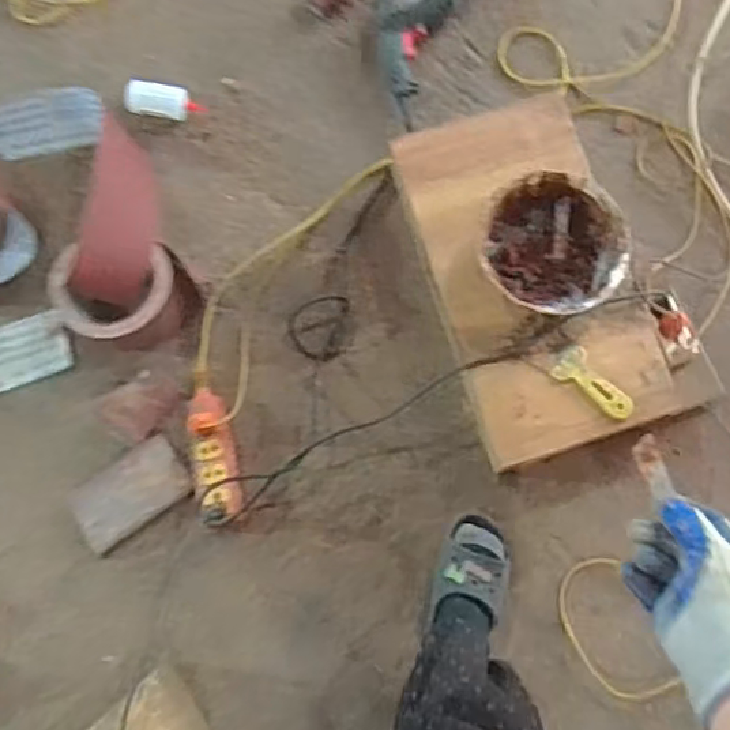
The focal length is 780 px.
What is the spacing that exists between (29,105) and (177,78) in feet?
0.79

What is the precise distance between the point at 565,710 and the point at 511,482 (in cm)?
34.3

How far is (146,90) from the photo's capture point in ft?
4.29

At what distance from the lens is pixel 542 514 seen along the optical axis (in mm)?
1196

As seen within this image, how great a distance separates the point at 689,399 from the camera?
1.18 meters

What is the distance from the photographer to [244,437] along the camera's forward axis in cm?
124.3

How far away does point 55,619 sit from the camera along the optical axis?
1245 millimetres

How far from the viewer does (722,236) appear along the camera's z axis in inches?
47.41

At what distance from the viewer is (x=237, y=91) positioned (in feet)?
4.51

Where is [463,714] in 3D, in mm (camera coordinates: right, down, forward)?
(106, 365, 825)

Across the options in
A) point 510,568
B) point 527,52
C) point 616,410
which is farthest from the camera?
point 527,52

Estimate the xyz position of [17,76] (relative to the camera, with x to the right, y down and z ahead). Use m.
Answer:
(-0.585, -0.491, 1.360)

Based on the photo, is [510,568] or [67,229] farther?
[67,229]

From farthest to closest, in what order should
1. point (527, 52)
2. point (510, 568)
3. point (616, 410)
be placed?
point (527, 52), point (510, 568), point (616, 410)

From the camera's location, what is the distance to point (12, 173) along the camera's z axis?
1319 mm

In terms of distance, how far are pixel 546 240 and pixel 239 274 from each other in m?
0.51

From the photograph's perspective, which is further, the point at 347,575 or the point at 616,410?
the point at 347,575

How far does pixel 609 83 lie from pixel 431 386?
61.1cm

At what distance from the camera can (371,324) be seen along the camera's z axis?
49.67 inches

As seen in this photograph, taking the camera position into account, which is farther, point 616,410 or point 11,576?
point 11,576

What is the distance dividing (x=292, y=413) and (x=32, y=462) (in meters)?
0.42

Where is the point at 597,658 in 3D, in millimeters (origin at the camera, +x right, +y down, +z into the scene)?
(351, 440, 1157)

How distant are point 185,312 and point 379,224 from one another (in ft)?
1.12
